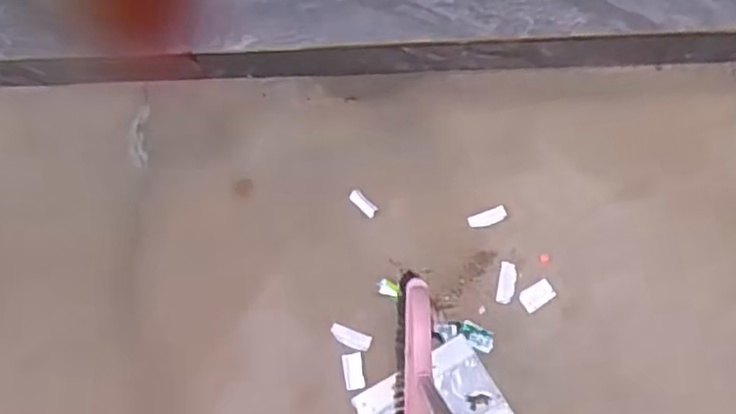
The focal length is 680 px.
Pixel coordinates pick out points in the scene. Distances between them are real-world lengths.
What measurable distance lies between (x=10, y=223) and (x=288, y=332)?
0.858 metres

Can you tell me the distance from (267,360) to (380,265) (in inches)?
11.71

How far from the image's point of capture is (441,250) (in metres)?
1.401

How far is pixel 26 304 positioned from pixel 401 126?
99.2 centimetres

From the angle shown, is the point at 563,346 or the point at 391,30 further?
the point at 391,30

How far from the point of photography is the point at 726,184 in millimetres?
1377

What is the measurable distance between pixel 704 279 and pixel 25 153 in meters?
1.623

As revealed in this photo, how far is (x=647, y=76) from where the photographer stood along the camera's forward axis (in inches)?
57.60

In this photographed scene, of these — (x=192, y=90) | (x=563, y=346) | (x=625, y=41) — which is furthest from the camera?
(x=192, y=90)

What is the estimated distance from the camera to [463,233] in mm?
1407

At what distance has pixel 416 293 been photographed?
112.0 cm

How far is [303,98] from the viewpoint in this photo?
5.130 ft

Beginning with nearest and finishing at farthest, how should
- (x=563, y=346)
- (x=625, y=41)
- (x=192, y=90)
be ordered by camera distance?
1. (x=563, y=346)
2. (x=625, y=41)
3. (x=192, y=90)

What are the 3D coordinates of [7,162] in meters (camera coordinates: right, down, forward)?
(-0.935, -0.116, 1.757)

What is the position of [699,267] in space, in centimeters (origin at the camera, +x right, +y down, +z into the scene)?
(64.6, 11.8, 133.1)

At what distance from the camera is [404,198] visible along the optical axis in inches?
56.79

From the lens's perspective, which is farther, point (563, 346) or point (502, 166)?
point (502, 166)

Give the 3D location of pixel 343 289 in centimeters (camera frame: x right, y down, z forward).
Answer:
(-5.0, 16.9, 139.6)

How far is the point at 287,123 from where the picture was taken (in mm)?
1535

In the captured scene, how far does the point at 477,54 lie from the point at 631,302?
24.12 inches

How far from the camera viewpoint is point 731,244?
1349mm

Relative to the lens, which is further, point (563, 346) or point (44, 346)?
point (44, 346)

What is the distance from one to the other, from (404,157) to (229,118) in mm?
414
